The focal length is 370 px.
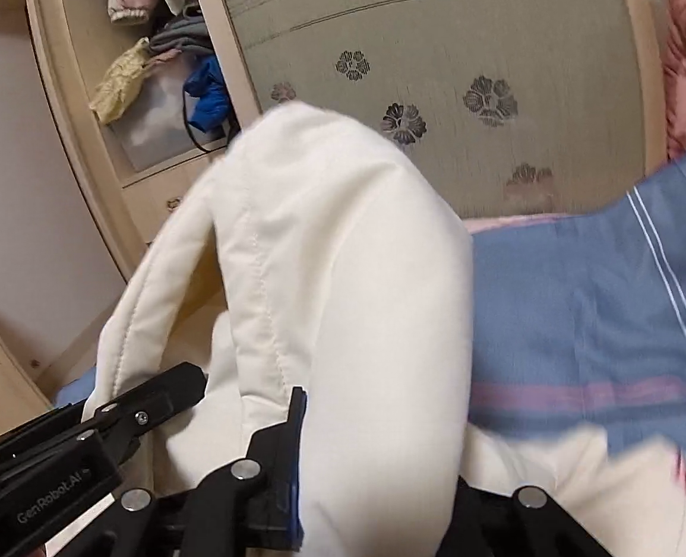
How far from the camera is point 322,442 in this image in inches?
2.97

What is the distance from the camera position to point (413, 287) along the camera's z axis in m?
0.090

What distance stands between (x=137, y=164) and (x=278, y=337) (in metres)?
1.020

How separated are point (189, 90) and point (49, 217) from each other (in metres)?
1.371

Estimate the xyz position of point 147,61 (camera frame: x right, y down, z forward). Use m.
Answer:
(-0.467, -0.542, 0.685)

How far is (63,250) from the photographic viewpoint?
1.491 metres

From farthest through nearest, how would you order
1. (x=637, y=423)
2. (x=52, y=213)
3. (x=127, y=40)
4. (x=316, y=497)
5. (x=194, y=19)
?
(x=52, y=213)
(x=127, y=40)
(x=194, y=19)
(x=637, y=423)
(x=316, y=497)

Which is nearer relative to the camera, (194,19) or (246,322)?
(246,322)

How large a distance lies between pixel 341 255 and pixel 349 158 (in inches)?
1.56

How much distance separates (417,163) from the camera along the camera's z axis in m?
0.633

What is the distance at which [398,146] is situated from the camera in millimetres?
624

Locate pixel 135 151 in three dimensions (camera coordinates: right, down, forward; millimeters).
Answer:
(-578, -372, 871)

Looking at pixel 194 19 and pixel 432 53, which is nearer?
pixel 432 53

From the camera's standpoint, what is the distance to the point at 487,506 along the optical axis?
0.222ft

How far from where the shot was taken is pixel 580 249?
394 mm

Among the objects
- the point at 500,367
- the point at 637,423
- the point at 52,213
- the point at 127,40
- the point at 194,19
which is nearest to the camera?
the point at 637,423

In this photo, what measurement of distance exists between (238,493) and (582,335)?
337 millimetres

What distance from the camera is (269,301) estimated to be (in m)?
0.128

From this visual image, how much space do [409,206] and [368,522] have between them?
0.284 feet

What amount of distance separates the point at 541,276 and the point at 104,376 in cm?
42.0

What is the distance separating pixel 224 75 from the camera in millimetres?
606

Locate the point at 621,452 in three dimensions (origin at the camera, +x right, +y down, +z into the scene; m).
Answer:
(0.199, 0.117, 0.180)

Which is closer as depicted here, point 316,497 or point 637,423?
point 316,497
